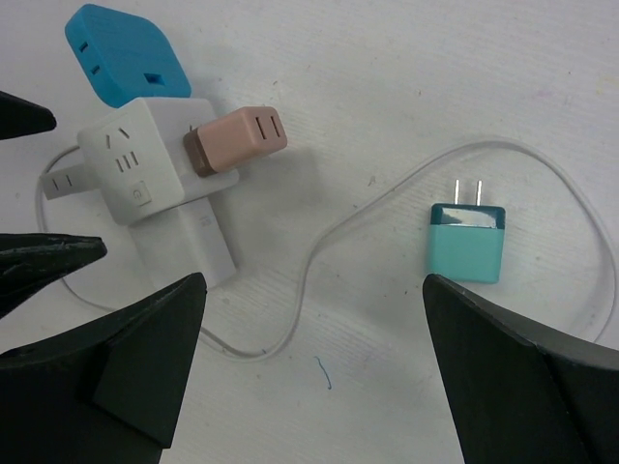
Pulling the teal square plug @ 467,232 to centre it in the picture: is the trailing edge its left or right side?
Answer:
Right
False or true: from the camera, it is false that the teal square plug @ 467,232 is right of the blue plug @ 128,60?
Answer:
False
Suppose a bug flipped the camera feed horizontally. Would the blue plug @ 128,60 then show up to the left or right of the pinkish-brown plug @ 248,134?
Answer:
Right
